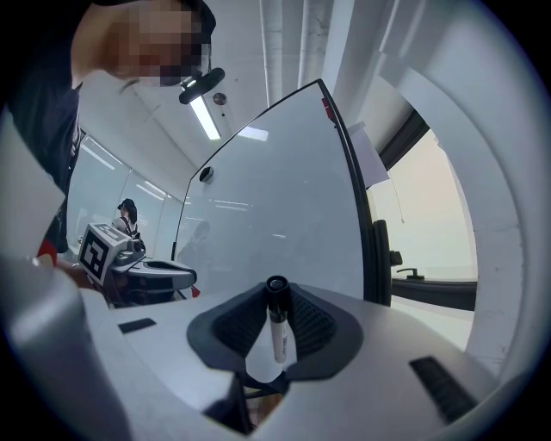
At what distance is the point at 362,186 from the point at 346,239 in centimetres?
9.8

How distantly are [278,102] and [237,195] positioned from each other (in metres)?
0.460

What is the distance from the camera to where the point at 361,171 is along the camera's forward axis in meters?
0.209

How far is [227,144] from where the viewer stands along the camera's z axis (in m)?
0.665

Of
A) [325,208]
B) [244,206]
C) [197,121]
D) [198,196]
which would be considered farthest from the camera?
[197,121]

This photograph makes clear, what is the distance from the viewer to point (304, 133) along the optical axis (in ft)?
1.050

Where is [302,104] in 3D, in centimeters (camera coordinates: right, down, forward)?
(8.8, -39.9, 35.9)

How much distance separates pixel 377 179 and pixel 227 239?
17.04 inches

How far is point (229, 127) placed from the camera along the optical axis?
2.162 m

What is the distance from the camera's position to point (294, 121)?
1.171 ft

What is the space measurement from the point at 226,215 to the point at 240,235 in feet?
0.412

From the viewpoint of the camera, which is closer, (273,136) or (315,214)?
(315,214)

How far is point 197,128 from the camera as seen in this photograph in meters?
2.134

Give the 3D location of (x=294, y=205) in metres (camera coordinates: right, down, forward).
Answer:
(0.038, -0.032, 0.285)

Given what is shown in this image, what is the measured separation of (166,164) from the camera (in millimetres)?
2474

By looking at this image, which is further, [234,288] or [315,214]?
[234,288]

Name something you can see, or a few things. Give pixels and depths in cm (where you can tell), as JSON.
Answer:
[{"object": "white marker", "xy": [279, 332]}, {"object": "whiteboard", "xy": [266, 214], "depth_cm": 33.1}]

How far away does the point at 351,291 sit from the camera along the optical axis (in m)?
0.175
